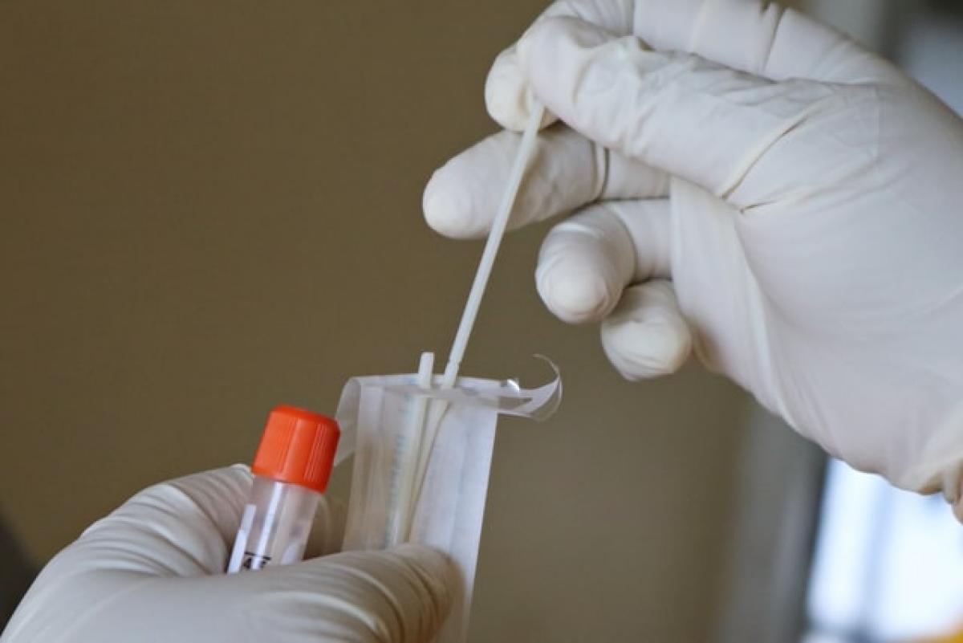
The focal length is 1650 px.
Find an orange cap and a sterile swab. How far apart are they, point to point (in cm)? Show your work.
Orange cap: pixel (298, 448), depth ≈ 31.8 cm
Sterile swab: pixel (472, 308), depth ≈ 34.7 cm
Gap in the image plane ≈ 4.3 cm
Depth gap = 34.7 − 31.8 = 2.9 cm
Distance = √(gap in the image plane² + depth gap²) = √(4.3² + 2.9²) = 5.2 cm
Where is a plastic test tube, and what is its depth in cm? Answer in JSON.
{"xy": [285, 488], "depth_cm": 32.8}
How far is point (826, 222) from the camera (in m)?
0.352
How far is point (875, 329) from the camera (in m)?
0.360
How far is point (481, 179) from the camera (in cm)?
36.4
